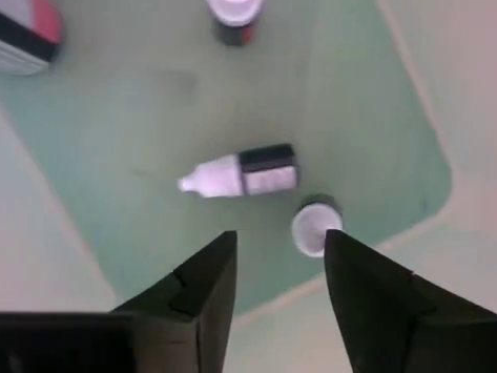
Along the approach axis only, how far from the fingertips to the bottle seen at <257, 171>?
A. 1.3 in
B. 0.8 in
A.
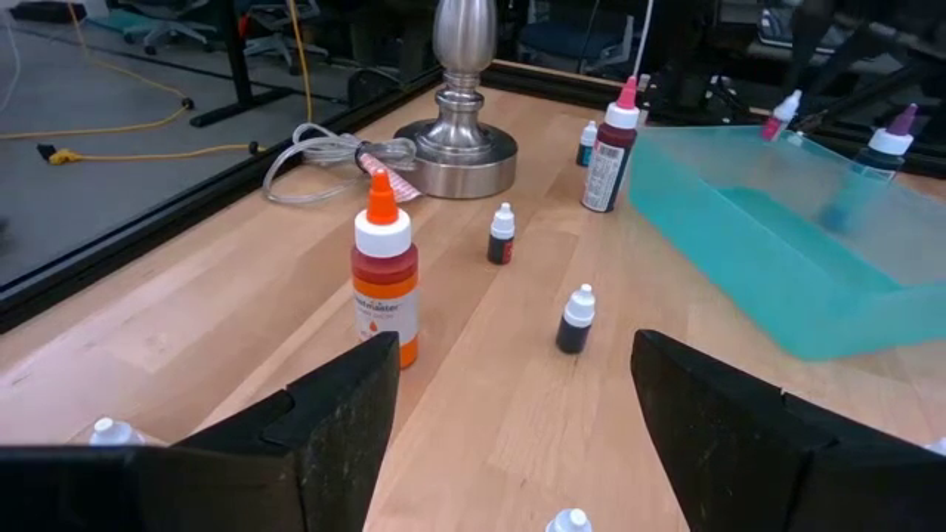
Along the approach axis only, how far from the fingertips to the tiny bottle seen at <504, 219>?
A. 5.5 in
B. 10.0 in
B.
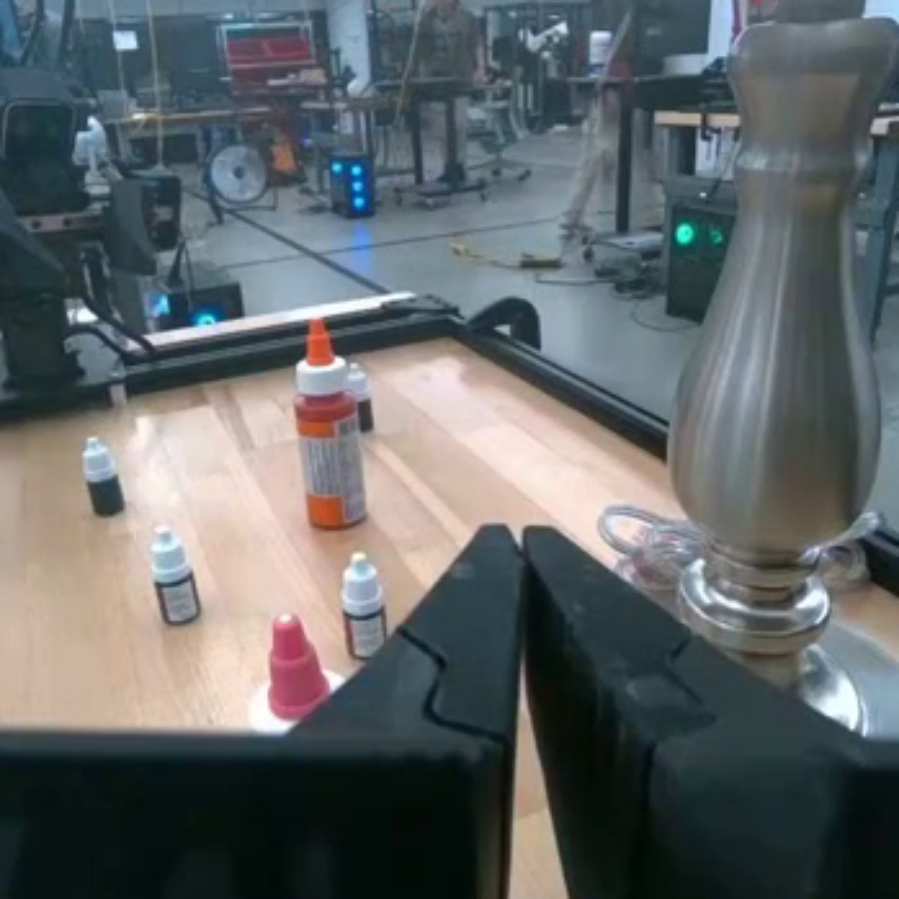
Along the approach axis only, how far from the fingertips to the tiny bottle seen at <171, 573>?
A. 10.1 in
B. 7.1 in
A.
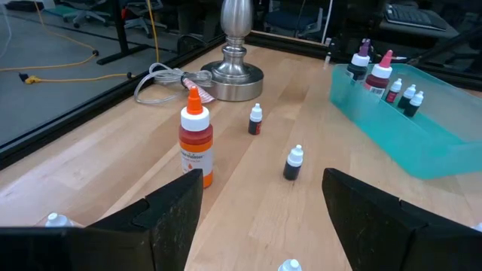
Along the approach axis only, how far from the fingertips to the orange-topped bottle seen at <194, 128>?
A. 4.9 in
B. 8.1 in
A.
